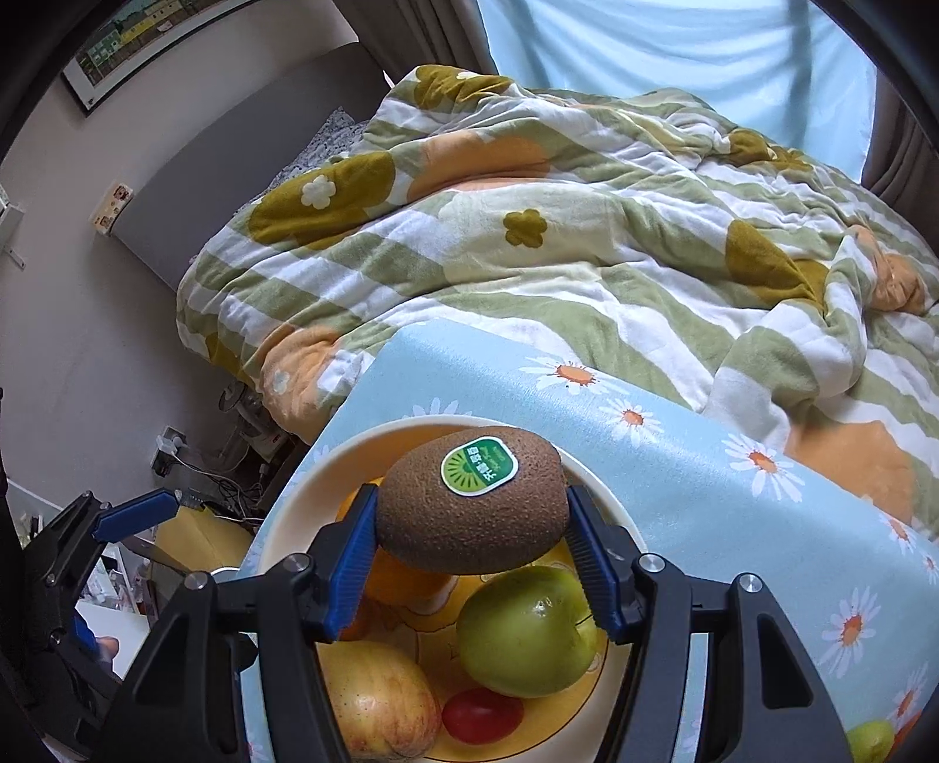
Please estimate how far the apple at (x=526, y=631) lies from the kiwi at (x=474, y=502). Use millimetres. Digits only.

51

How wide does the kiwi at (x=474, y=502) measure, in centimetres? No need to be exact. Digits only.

6

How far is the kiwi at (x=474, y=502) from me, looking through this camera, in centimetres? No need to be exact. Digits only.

9

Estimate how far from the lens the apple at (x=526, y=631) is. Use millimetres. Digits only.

99

